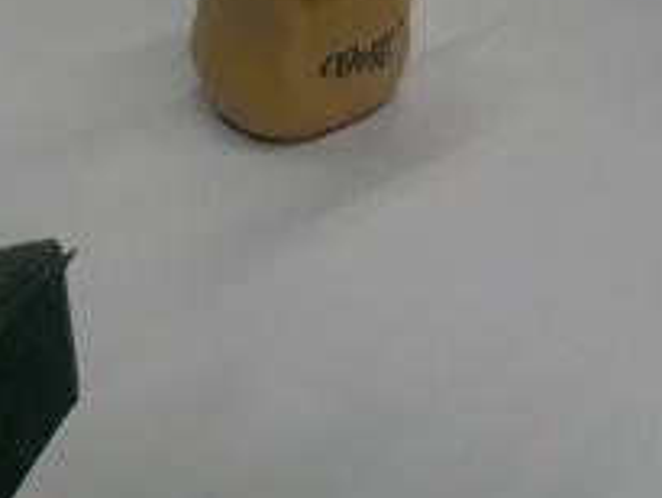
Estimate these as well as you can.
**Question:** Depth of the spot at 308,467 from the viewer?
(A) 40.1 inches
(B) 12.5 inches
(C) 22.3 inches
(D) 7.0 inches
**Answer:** D

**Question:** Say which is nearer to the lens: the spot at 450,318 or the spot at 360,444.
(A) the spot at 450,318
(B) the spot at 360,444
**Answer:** B

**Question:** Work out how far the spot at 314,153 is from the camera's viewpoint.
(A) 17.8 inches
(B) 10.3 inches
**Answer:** B

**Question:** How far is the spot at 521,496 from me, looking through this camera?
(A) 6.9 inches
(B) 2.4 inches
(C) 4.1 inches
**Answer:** A

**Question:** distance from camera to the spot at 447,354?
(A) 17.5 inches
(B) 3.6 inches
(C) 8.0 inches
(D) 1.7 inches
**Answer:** C

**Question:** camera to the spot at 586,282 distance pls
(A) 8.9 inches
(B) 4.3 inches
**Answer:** A

